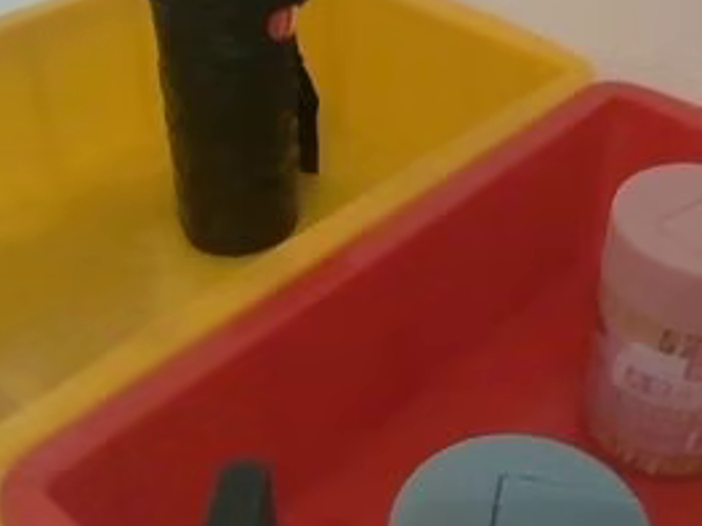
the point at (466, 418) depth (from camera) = 0.322 m
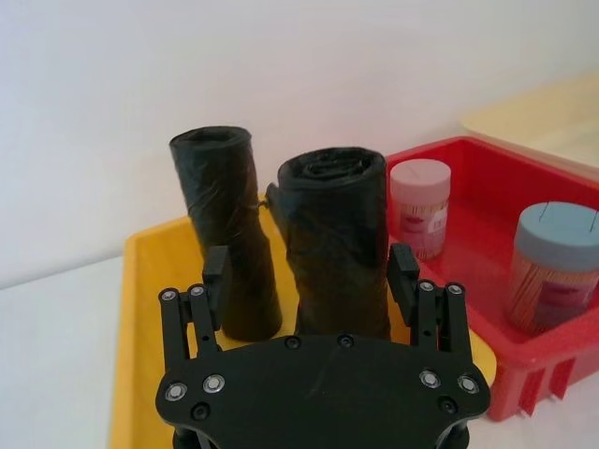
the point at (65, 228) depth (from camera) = 0.374 m
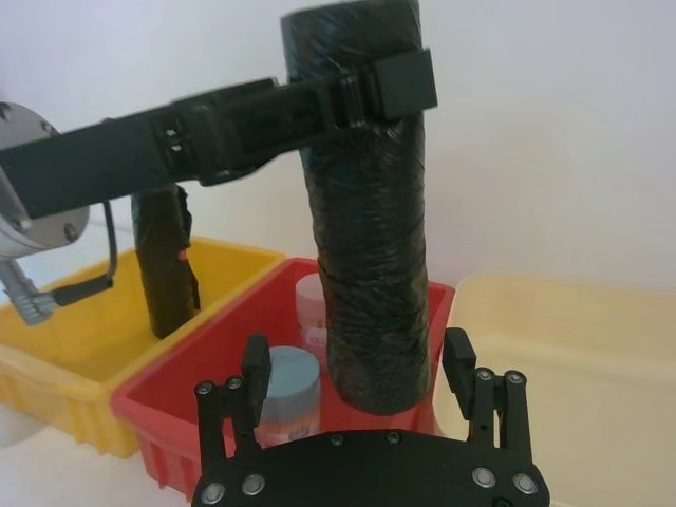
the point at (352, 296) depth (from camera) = 0.158 m
